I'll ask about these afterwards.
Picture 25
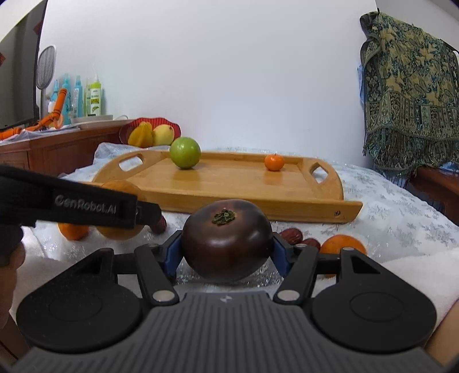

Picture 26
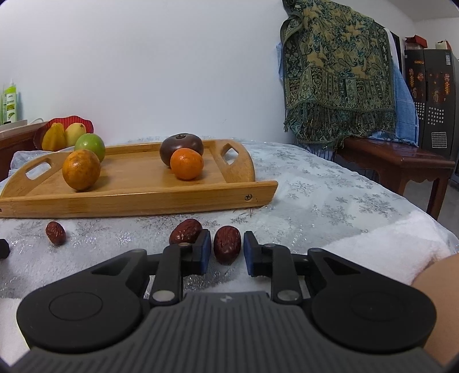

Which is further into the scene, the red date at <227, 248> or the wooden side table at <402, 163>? The wooden side table
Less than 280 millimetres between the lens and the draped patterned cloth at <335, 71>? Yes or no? No
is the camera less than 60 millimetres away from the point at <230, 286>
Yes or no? No
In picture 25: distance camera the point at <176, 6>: 670 millimetres
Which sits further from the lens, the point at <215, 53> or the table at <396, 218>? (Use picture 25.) The point at <215, 53>
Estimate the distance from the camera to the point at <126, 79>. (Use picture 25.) 800 millimetres
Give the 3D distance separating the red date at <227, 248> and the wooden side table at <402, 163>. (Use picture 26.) 545 millimetres
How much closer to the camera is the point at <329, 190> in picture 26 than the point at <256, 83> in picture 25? 463 millimetres
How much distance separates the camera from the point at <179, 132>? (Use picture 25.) 733 millimetres
